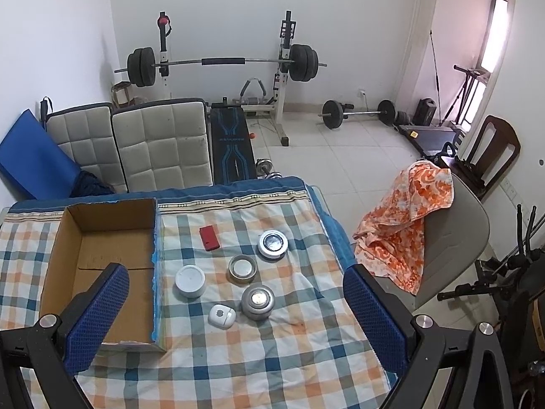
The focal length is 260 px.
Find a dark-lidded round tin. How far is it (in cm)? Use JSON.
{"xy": [273, 244], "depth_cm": 63.5}
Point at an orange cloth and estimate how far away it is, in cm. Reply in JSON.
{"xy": [405, 229], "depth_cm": 89.5}
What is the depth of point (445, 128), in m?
2.71
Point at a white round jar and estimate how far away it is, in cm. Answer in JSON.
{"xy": [190, 280], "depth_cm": 54.8}
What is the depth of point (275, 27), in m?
2.02
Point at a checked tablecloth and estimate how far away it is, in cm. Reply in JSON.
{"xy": [237, 368], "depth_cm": 43.2}
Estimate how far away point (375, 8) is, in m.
1.83
